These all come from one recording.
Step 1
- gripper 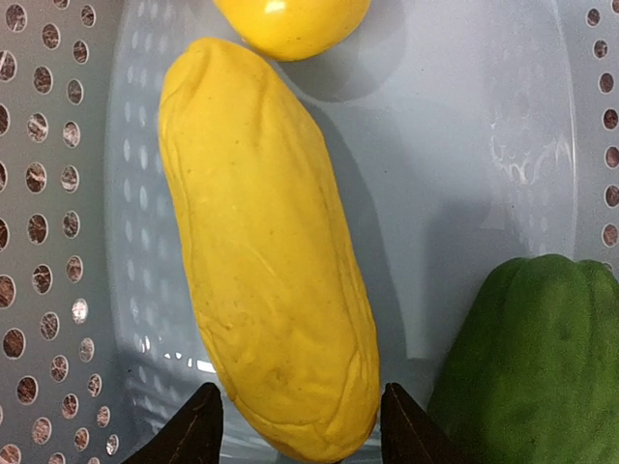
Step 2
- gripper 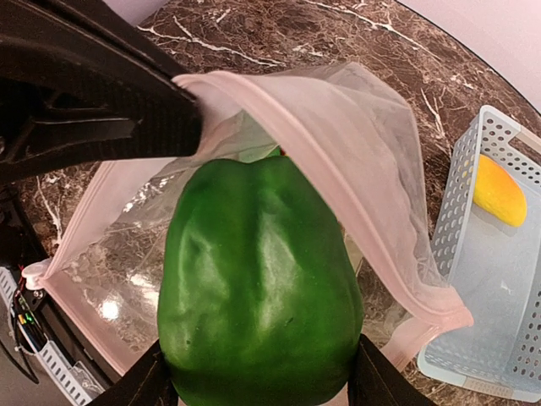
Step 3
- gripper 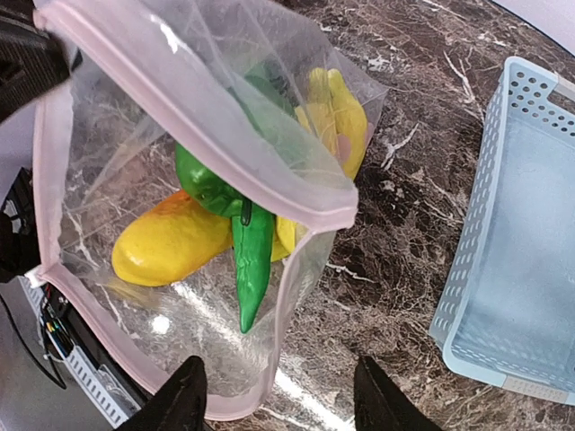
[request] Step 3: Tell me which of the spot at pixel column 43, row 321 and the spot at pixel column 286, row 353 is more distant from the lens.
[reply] spot at pixel column 43, row 321
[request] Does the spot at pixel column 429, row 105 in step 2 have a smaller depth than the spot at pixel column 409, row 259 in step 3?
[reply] No.
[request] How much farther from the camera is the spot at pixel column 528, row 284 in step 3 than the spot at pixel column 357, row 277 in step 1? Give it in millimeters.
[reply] 161
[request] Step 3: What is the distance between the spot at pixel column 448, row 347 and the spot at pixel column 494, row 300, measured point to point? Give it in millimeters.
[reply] 117
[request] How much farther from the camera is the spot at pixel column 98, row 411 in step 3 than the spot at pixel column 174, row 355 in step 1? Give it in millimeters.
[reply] 198
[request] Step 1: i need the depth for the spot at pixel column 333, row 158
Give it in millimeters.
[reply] 109
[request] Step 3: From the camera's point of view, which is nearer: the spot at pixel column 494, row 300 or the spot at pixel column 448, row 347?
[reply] spot at pixel column 448, row 347
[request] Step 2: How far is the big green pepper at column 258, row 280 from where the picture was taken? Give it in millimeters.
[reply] 72
